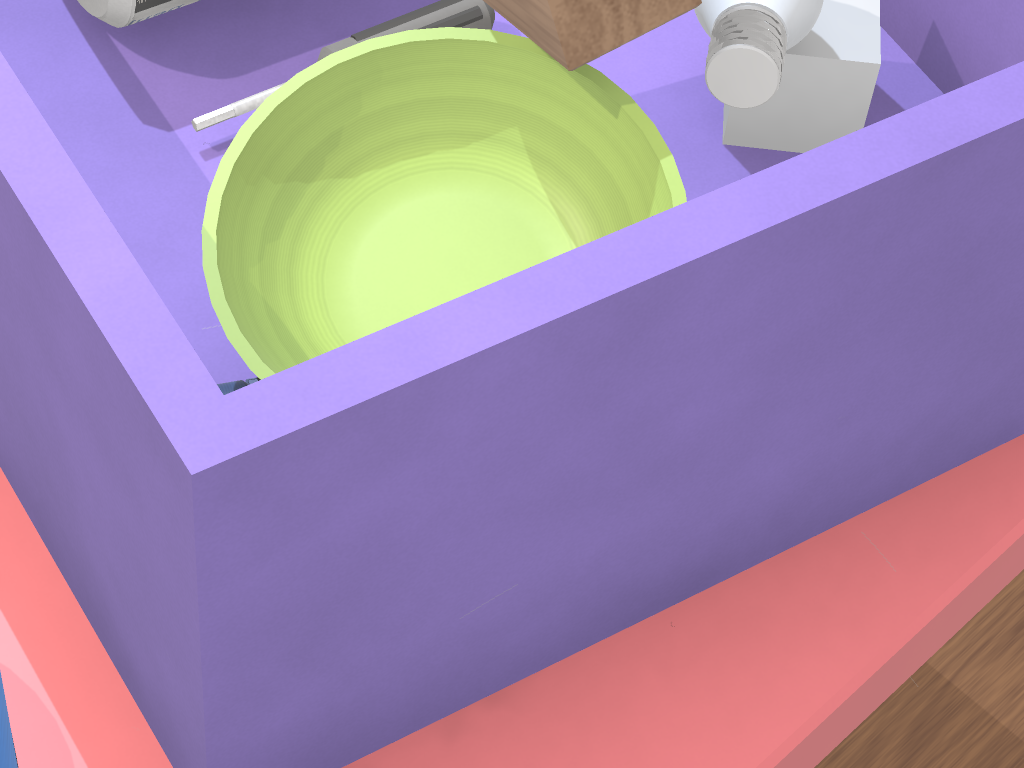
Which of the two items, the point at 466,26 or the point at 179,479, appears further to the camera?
the point at 466,26

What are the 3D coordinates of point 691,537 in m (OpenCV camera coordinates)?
(0.036, 0.031, 0.494)

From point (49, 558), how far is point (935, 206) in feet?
0.649

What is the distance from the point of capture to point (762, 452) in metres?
0.483

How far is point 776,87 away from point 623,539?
0.113m

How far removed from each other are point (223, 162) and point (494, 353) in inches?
5.31

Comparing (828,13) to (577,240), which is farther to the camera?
(828,13)

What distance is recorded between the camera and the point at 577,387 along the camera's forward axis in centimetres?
42.4

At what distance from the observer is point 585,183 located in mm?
530

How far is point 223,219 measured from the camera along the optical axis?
0.511 metres

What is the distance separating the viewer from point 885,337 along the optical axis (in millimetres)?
475

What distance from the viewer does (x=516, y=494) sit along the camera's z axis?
44.1 centimetres

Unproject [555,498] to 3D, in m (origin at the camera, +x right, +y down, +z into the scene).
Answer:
(0.008, 0.021, 0.450)

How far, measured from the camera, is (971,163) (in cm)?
44.1

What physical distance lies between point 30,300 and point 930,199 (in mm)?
162

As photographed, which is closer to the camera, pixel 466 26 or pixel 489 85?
pixel 489 85

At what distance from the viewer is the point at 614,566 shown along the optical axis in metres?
0.485

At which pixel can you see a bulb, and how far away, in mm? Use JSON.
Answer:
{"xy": [751, 45], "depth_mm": 525}
